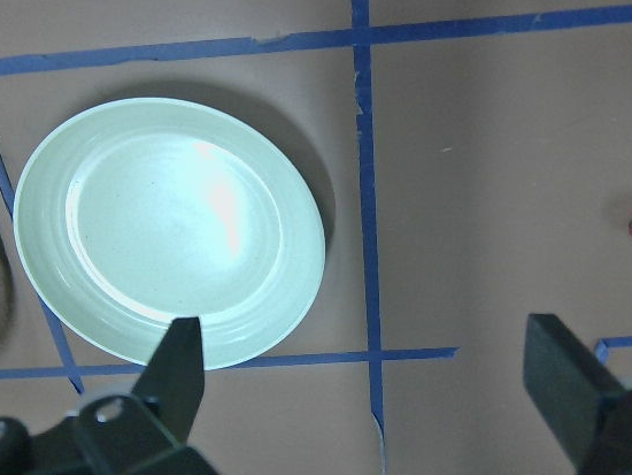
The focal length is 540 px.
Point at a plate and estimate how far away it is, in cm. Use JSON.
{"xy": [160, 213], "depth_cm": 35.2}
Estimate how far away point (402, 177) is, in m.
0.345
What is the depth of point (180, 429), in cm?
12.2
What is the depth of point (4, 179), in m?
0.350
